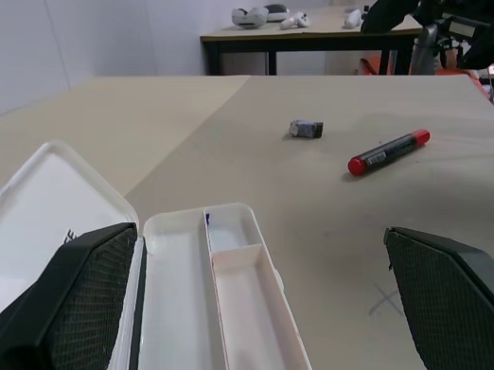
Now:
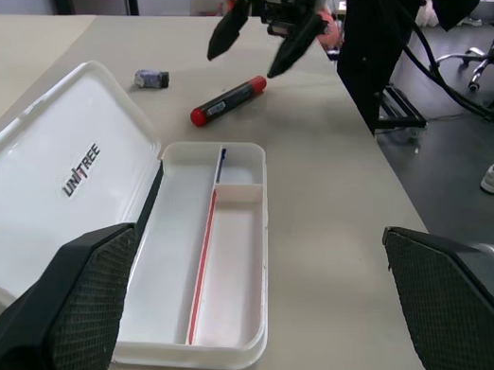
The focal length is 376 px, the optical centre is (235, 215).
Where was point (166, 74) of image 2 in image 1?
[320, 124]
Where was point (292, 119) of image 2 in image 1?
[464, 175]
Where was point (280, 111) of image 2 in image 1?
[448, 165]
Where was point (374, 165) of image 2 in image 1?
out of view
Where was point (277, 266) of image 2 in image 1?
hidden
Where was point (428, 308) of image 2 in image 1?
on the gripper
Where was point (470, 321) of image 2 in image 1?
on the gripper
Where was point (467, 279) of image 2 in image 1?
on the gripper
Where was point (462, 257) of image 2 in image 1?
on the gripper
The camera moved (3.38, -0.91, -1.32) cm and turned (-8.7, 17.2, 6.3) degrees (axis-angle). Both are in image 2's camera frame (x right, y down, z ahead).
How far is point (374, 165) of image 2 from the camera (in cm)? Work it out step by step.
Same point in image 1: out of view, so can't triangulate
Estimated depth: about 31.9 cm
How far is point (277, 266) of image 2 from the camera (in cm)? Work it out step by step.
Same point in image 1: hidden, so can't triangulate
Estimated depth: about 22.8 cm
